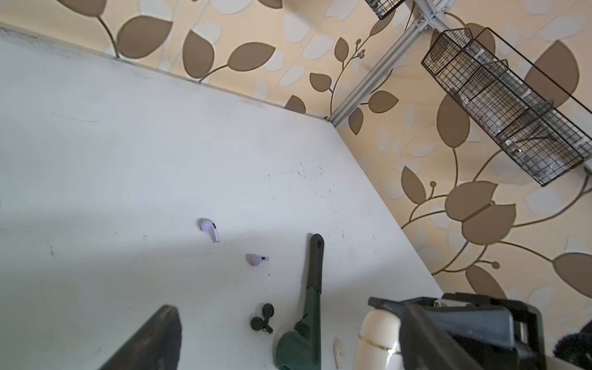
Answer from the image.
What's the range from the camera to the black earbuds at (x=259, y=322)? 13.5 inches
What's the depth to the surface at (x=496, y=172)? 27.7 inches
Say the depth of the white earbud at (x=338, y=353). 15.9 inches
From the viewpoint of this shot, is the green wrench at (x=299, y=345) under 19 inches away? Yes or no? yes
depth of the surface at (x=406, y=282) 25.0 inches
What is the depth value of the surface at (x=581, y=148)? 22.4 inches
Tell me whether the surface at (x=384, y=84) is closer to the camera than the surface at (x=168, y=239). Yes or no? no
